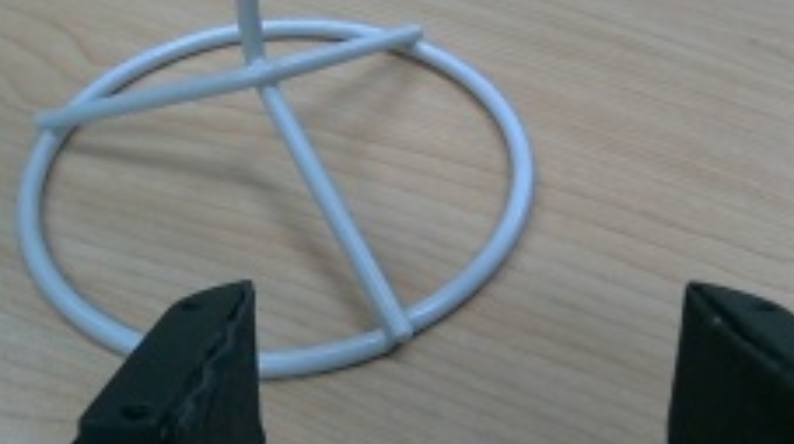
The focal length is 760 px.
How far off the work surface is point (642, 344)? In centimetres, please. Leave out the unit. 0.0
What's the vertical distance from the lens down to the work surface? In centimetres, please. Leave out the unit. 14.0
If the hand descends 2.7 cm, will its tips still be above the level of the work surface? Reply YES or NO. YES
